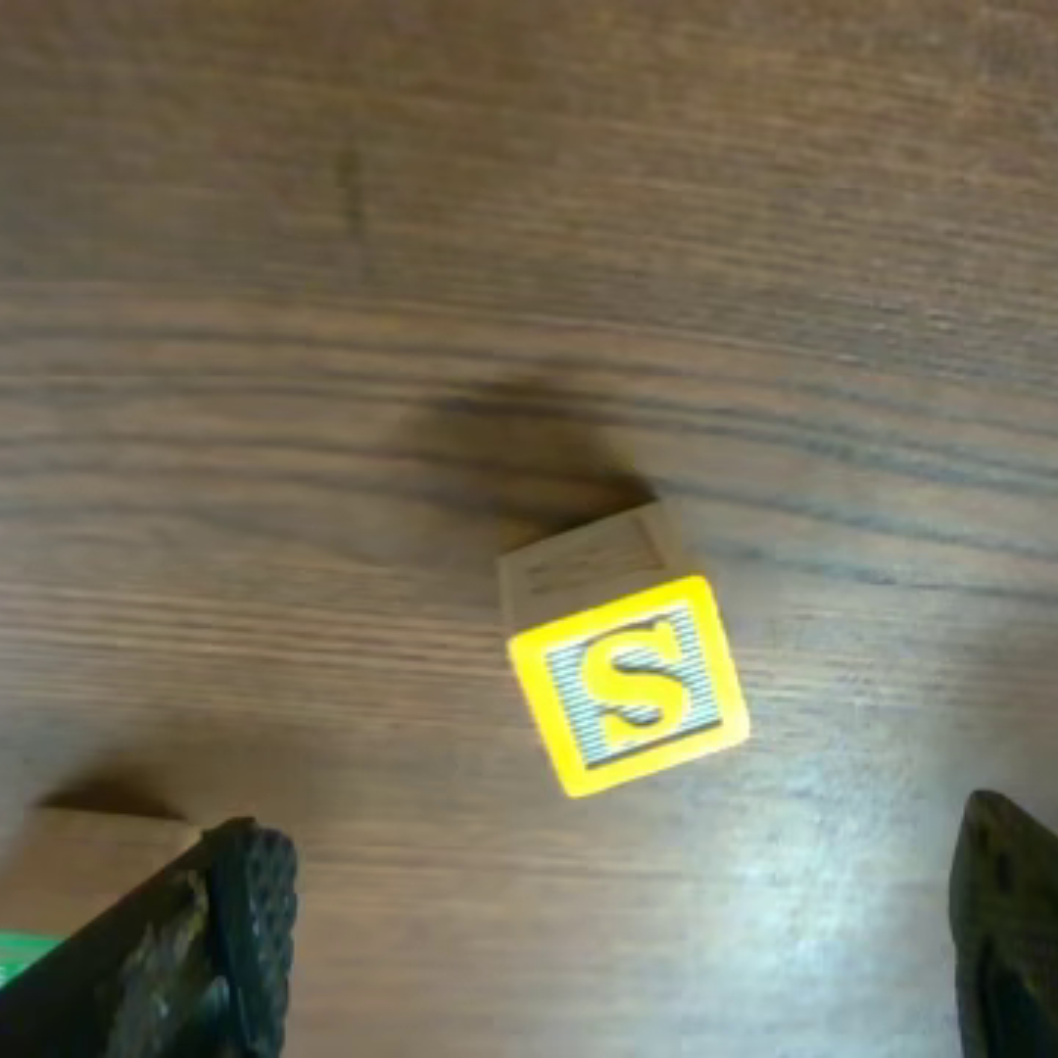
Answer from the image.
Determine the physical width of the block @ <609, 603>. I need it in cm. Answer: Around 3 cm across.
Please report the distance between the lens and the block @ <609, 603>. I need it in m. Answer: The block @ <609, 603> sits about 0.14 m away.
